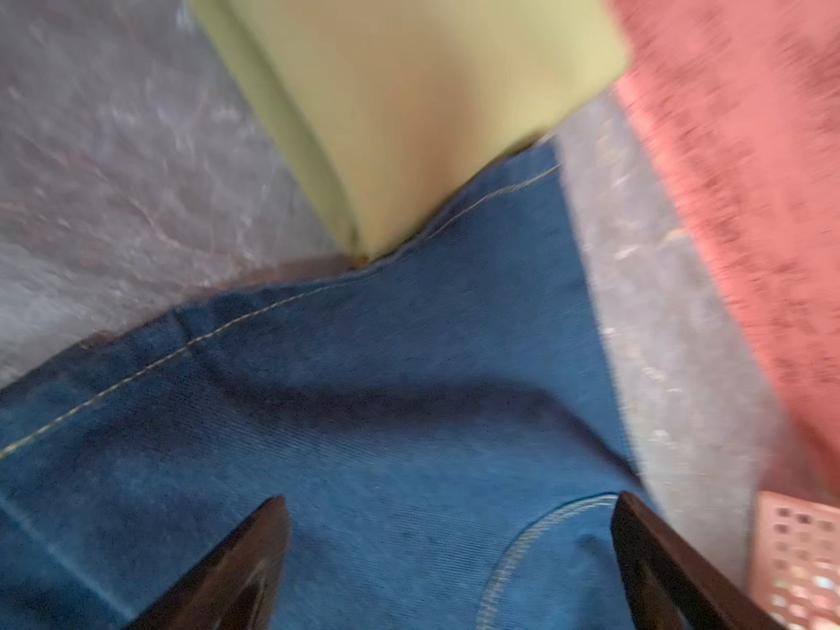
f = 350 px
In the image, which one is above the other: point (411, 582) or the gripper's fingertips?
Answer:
The gripper's fingertips.
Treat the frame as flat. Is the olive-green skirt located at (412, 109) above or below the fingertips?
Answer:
Above.
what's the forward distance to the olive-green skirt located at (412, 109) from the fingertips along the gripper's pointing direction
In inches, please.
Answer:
Around 4.0 inches.
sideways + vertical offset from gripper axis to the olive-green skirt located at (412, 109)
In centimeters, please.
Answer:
Left: 1.5 centimeters, up: 9.2 centimeters.
